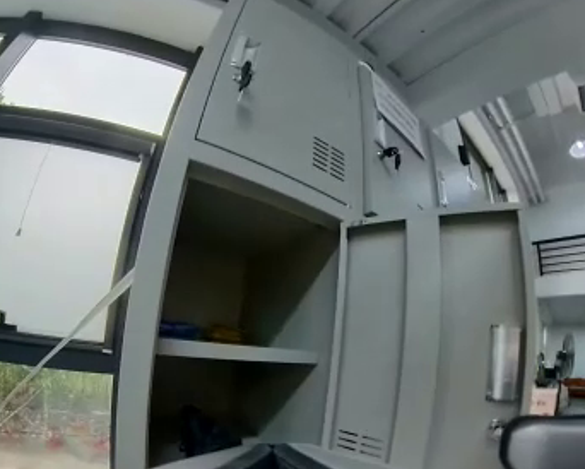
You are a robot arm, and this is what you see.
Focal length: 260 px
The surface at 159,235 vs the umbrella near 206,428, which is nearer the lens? The surface at 159,235.
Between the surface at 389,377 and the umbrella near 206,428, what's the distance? 28.2 centimetres.
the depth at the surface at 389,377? 28.8 centimetres.
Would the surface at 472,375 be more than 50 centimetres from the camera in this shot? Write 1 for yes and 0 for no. 0
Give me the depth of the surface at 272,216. 41.9 centimetres.
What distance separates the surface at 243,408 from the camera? 49.7 centimetres.
